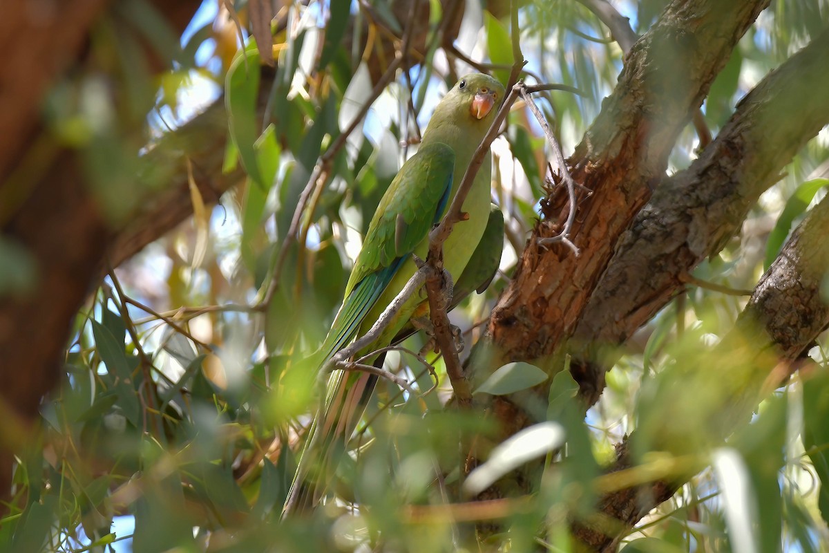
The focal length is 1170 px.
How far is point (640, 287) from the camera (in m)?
0.86
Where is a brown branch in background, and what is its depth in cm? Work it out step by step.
Pixel: (320, 178)
Edges: (258, 303), (398, 57)
Span in the image = sqrt((398 - 258)^2 + (303 - 57)^2) = 283 px
True span: about 24.4 cm
Depth = focal length * true span / span in the image = 1170 * 24.4 / 283 = 100.9 cm
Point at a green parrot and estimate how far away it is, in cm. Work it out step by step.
Pixel: (398, 265)
Edges: (286, 514), (485, 76)
Span in the image = sqrt((485 - 286)^2 + (514 - 76)^2) = 481 px
True span: about 38.0 cm
Depth = focal length * true span / span in the image = 1170 * 38.0 / 481 = 92.4 cm
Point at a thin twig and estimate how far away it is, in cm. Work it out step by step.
Pixel: (436, 256)
Edges: (459, 403), (515, 84)
Span in the image = sqrt((515 - 459)^2 + (403 - 84)^2) = 324 px
True span: about 20.3 cm
Depth = focal length * true span / span in the image = 1170 * 20.3 / 324 = 73.3 cm
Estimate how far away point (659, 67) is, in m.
0.80
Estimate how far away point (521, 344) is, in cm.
85.8
